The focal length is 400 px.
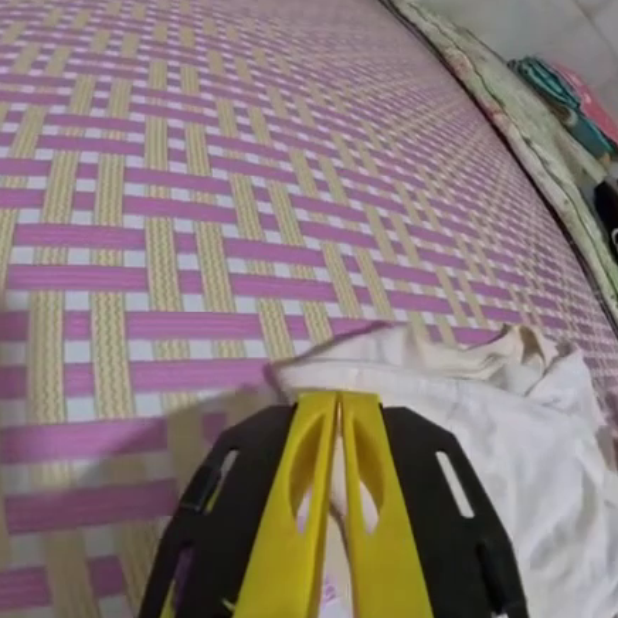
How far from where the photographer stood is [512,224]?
47.5 cm

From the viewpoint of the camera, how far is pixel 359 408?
0.366 feet

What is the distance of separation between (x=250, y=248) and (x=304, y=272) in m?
0.034

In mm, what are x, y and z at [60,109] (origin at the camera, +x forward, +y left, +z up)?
(223, 162, 137)

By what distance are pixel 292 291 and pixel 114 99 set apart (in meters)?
0.192

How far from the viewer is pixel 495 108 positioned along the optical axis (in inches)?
30.03

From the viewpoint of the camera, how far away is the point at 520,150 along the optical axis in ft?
2.303

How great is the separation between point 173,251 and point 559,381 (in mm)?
296

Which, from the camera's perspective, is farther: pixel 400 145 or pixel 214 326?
pixel 400 145

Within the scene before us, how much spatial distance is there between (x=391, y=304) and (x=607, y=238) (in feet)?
2.130

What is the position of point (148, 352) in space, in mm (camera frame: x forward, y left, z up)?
(164, 69, -16)

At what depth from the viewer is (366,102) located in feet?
1.456

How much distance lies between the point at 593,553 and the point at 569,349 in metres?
0.189

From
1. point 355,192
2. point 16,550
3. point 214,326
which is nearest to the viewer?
point 16,550

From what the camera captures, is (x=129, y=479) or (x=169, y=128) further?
(x=169, y=128)

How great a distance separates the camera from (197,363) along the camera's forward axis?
0.172m

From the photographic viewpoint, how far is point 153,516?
0.420ft

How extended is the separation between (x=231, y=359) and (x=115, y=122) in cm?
18.3

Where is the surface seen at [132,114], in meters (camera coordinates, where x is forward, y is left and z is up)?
(0.249, 0.120, 0.136)

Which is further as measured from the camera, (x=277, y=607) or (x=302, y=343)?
(x=302, y=343)

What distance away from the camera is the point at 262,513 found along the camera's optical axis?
0.075m

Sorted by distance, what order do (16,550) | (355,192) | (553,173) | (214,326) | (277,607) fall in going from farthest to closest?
(553,173) → (355,192) → (214,326) → (16,550) → (277,607)

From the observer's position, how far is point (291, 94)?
0.365 metres
